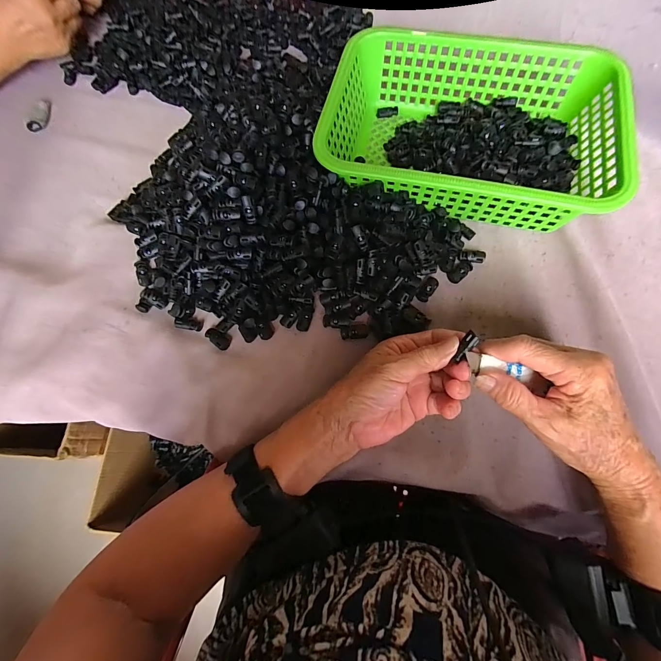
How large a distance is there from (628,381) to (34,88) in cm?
84.4

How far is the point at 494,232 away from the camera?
1.239 feet

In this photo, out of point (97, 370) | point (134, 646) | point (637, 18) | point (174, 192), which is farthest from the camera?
point (637, 18)

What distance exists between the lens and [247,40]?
1.675 ft

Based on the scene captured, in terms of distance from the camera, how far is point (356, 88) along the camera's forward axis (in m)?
0.404

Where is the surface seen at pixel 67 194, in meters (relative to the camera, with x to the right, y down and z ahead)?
(-0.340, -0.175, 0.429)

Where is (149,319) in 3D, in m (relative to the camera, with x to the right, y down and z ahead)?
(-0.192, -0.012, 0.352)

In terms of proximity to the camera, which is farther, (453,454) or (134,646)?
(453,454)

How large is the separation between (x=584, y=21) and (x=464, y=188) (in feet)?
1.506

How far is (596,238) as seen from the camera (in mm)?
369

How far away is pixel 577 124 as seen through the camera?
38.8cm

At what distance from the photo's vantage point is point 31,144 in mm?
457

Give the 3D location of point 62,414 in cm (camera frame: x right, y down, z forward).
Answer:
(-27.6, 8.7, 34.3)

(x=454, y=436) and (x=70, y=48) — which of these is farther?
(x=70, y=48)

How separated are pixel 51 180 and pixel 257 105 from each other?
0.303 m

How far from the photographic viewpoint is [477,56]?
1.264 feet

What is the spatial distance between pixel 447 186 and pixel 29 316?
17.66 inches

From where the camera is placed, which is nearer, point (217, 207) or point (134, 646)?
point (134, 646)

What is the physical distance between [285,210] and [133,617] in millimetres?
348

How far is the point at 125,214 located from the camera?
1.294ft

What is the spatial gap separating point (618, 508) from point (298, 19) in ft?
2.333

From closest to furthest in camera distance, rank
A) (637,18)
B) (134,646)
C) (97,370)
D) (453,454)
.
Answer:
(134,646)
(453,454)
(97,370)
(637,18)

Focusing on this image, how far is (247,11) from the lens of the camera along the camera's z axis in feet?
1.716
